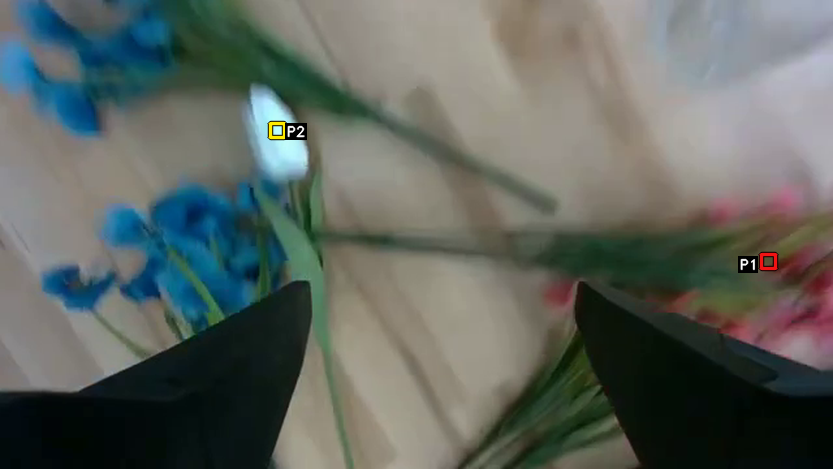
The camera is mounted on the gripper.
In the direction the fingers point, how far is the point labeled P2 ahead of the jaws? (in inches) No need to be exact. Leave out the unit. 5
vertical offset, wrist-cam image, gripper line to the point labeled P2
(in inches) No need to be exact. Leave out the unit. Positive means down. -1
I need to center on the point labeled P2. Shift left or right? left
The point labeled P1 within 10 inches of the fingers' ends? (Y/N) Y.
